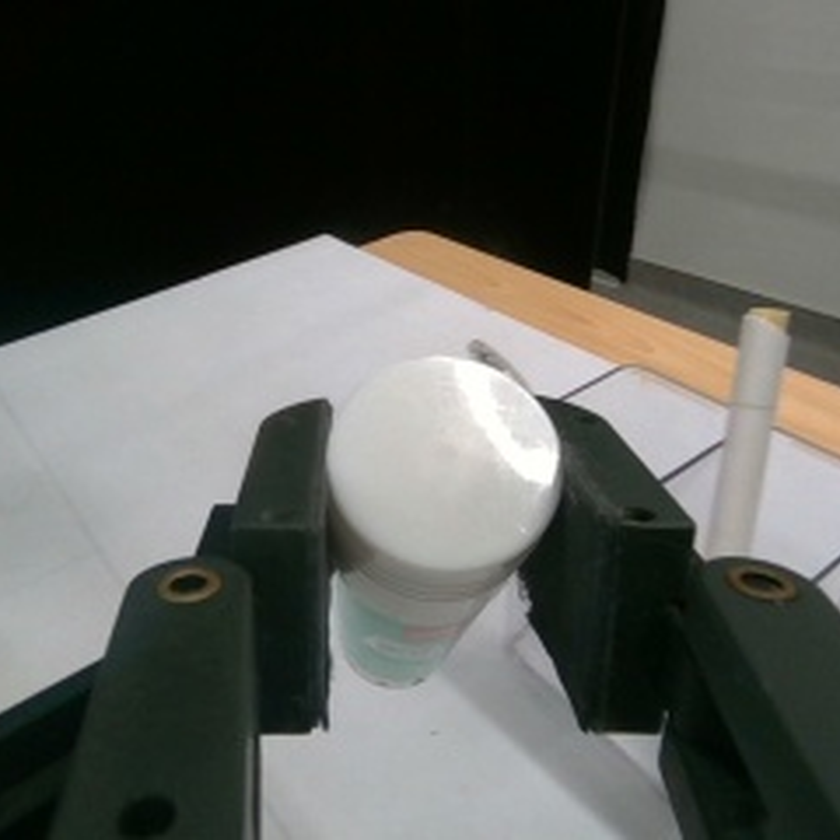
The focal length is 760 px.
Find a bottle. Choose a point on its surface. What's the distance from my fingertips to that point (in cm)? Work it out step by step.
Where the fingertips would meet: pixel (419, 463), depth ≈ 11.2 cm
Bottle: pixel (435, 463), depth ≈ 8.8 cm
Forward = object depth − fingertip depth = 8.8 − 11.2 = -2.4 cm
Right of the fingertips ≈ 0.0 cm
Down from the fingertips ≈ -0.1 cm
Straight-line distance = √(forward² + right² + down²) = √((-2.4)² + 0.0² + (-0.1)²) = 2.4 cm
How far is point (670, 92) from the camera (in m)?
1.69
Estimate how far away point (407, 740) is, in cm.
26.0
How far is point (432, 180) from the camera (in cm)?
134.7
